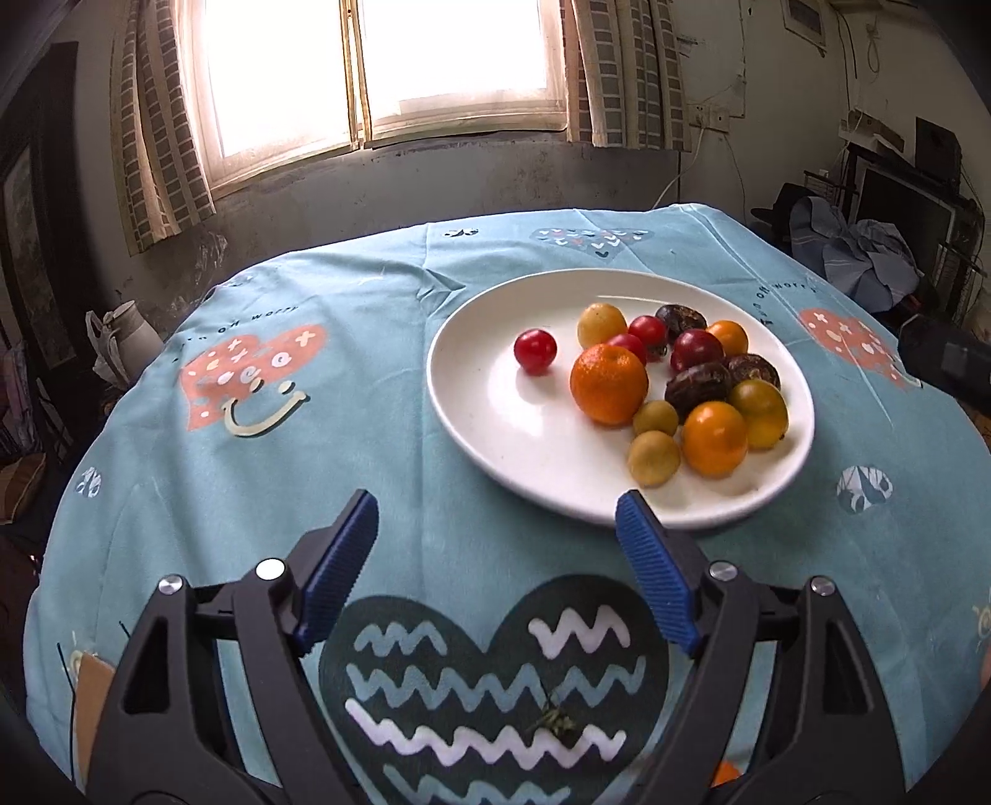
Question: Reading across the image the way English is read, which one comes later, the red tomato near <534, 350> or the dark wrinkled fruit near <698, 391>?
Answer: The dark wrinkled fruit

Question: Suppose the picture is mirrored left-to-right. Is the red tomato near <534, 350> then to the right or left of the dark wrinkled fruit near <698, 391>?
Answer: Right

